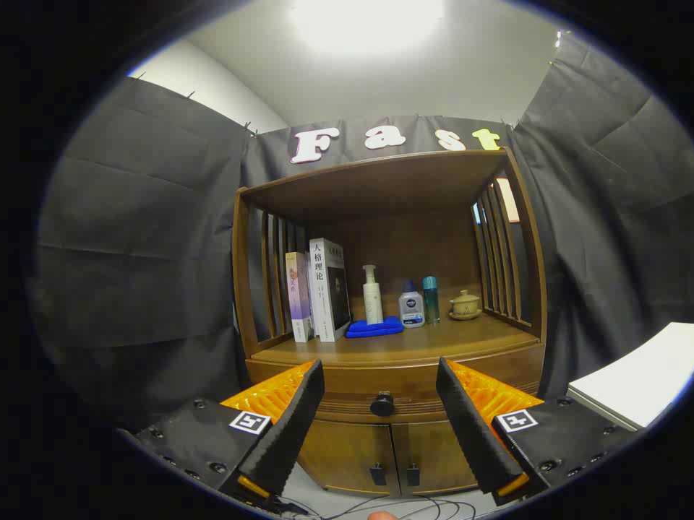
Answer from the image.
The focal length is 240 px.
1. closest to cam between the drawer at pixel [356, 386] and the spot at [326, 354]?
The drawer at pixel [356, 386] sits closer.
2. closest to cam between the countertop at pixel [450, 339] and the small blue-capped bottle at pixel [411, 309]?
The countertop sits closer.
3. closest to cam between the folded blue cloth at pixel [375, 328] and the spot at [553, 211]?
The folded blue cloth at pixel [375, 328] sits closer.
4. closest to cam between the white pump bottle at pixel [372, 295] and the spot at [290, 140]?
The white pump bottle at pixel [372, 295] sits closer.
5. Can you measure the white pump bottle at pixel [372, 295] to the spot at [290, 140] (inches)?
48.8in or so.
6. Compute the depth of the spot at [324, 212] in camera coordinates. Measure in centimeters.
Maybe 64.7cm.
